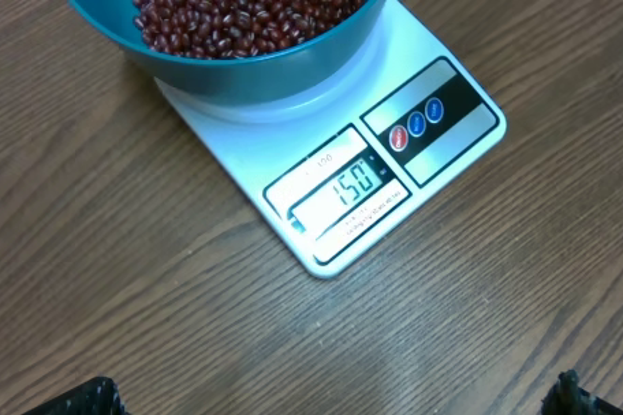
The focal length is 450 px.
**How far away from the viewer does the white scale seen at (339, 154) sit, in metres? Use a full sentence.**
From where the picture was taken, the white scale seen at (339, 154) is about 0.257 m away.

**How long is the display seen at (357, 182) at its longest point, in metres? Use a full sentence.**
The overall length of the display seen at (357, 182) works out to 0.052 m.

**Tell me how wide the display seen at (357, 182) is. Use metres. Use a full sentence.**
Edge to edge, the display seen at (357, 182) spans 0.020 m.

